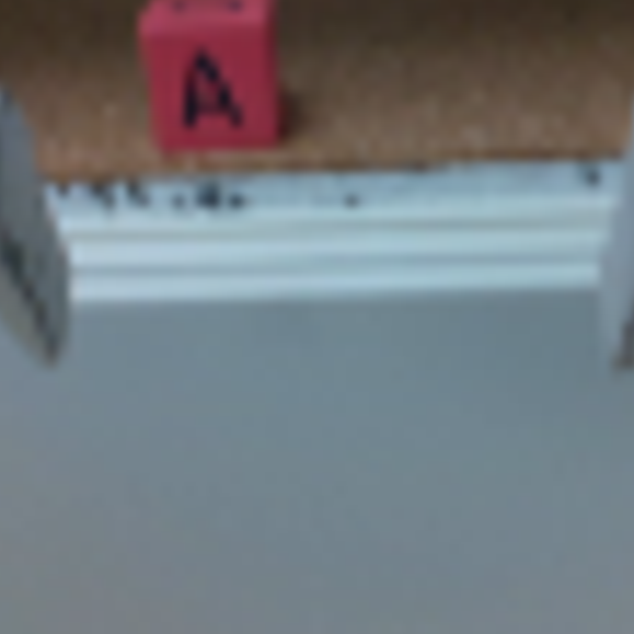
farther one between the spot at pixel (109, 190) and the spot at pixel (386, 63) = the spot at pixel (386, 63)
the spot at pixel (605, 582) depth value = 250 mm
distance camera to the spot at pixel (536, 144) = 336 mm
more remote of the spot at pixel (270, 570) and the spot at pixel (570, 167) = the spot at pixel (570, 167)
the spot at pixel (432, 201) depth from viewpoint = 336 mm
point-to-point distance the spot at pixel (109, 190)–the spot at pixel (570, 167) = 129 mm
